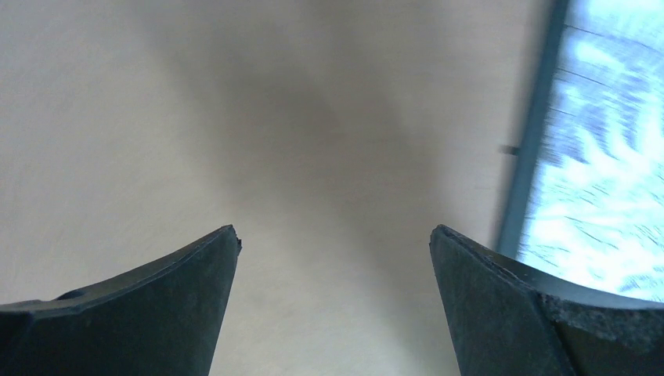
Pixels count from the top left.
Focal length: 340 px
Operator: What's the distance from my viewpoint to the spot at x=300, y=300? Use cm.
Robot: 23.9 centimetres.
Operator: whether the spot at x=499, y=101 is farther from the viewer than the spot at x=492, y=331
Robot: Yes.
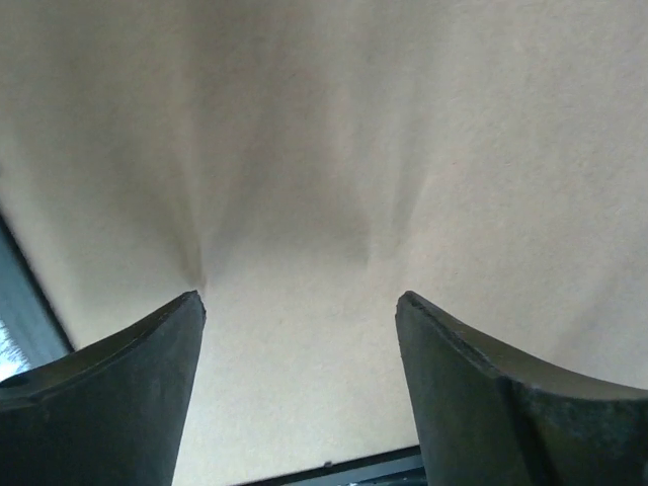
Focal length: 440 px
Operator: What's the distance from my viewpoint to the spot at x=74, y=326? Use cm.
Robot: 15.5 centimetres.
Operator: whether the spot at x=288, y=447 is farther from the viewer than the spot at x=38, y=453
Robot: Yes.
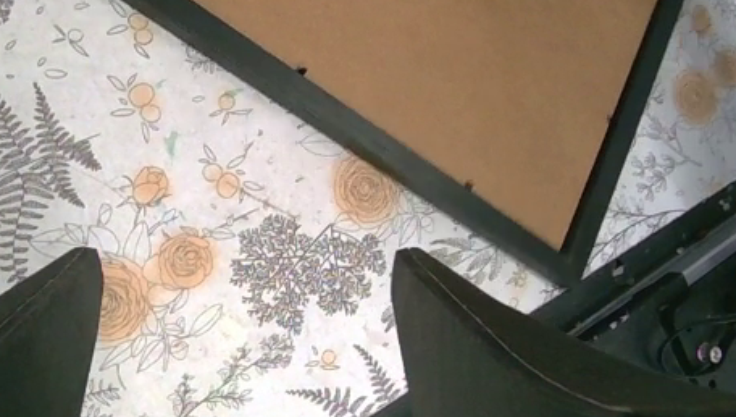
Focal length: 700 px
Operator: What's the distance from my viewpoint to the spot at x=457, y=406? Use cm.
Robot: 11.0 centimetres.
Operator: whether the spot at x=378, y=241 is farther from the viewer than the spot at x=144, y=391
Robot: Yes.
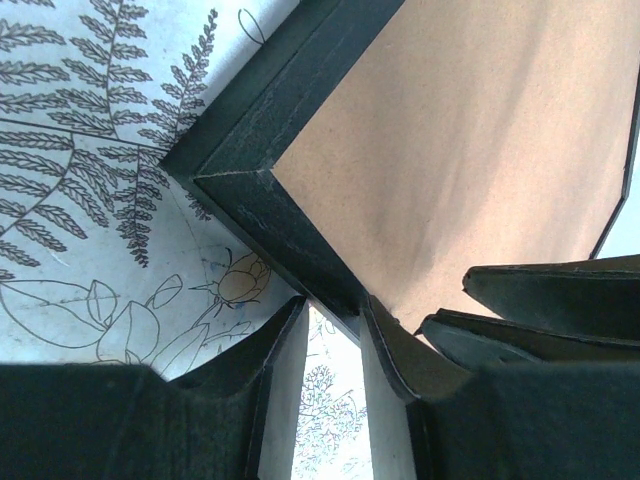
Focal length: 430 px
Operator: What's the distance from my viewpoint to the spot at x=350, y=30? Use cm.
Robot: 11.5 centimetres.
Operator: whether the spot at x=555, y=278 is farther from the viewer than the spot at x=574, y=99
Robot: No.
